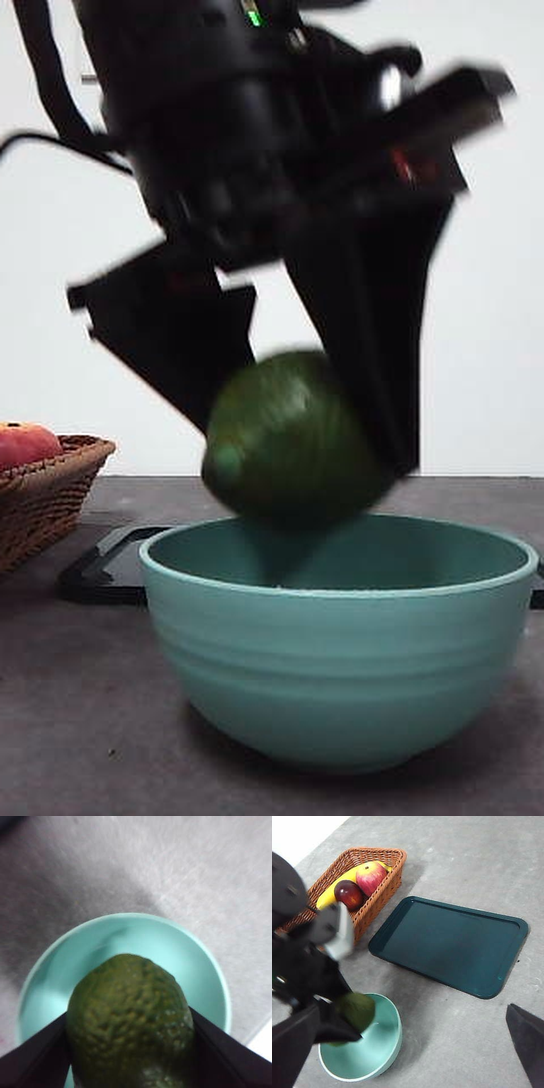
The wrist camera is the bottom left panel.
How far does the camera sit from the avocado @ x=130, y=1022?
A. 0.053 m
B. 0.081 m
B
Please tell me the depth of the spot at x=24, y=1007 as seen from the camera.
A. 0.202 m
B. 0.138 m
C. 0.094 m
B
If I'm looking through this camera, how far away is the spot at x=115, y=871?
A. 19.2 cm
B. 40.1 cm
A
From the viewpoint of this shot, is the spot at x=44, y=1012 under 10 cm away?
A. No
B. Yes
A
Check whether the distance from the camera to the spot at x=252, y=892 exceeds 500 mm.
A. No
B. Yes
A
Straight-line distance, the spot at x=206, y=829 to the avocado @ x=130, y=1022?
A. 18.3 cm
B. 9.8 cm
A
